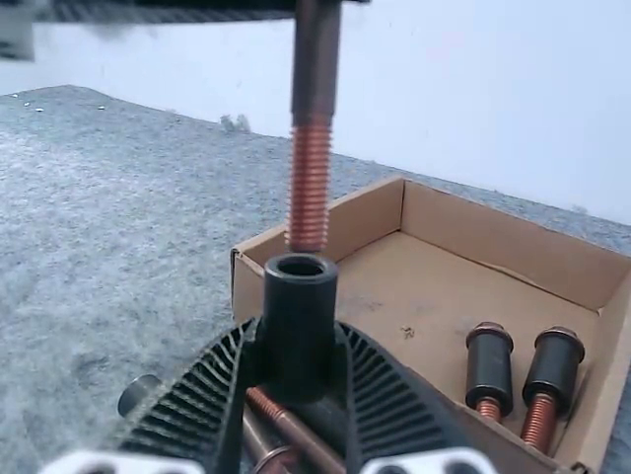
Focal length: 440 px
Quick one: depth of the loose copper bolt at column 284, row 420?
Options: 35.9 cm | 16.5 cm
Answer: 16.5 cm
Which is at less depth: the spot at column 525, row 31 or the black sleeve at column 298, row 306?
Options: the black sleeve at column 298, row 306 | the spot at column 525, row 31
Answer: the black sleeve at column 298, row 306
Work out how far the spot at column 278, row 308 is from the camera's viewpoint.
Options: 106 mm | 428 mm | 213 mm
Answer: 106 mm
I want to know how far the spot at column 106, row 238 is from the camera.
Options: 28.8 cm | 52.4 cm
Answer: 28.8 cm
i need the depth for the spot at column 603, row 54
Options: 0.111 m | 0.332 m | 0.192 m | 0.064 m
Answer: 0.332 m
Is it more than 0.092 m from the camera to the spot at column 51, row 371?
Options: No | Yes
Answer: Yes
